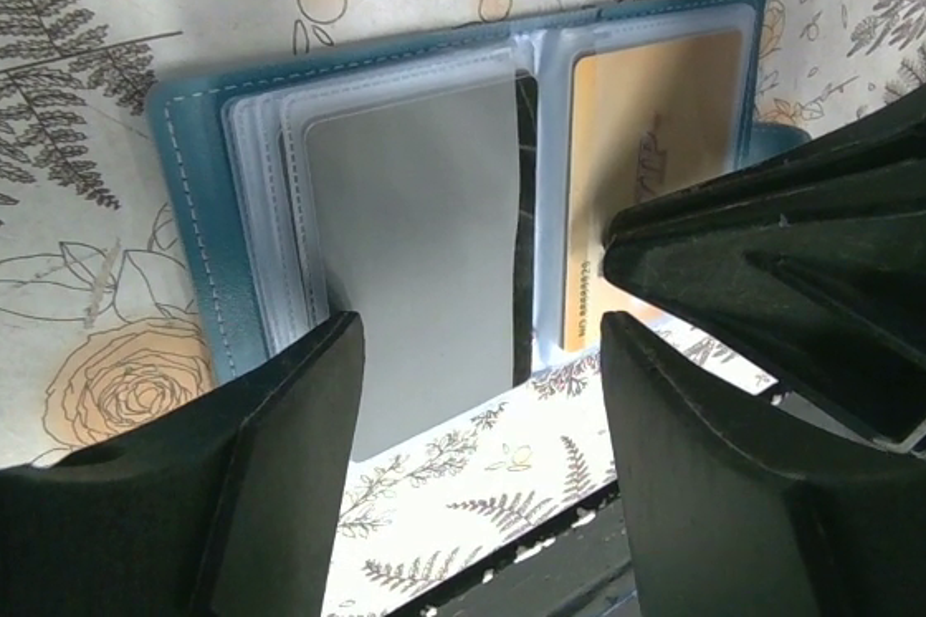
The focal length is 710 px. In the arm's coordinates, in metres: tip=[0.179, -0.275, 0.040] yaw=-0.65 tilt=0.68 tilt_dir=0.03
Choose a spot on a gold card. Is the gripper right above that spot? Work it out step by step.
Gold card: at (657, 91)
Spot straight below the gripper: (427, 265)
Gap right in the picture ≈ 0.065 m
Gap up in the picture ≈ 0.033 m
Picture right, in the arm's axes = (cos(yaw), sin(yaw)) = (cos(-0.65), sin(-0.65)) = (0.796, -0.605)
Picture up, in the arm's axes = (-sin(yaw), cos(yaw)) = (0.605, 0.796)
Move = gap right × picture right + gap up × picture up = 0.065 × (0.796, -0.605) + 0.033 × (0.605, 0.796) = (0.072, -0.013) m
Target = tip + move = (0.179, -0.275) + (0.072, -0.013) = (0.251, -0.288) m
Length of the move = √(0.072² + (-0.013)²) = 0.073 m
Lined up (within 0.02 m)? 0.073 ≥ 0.02, so no
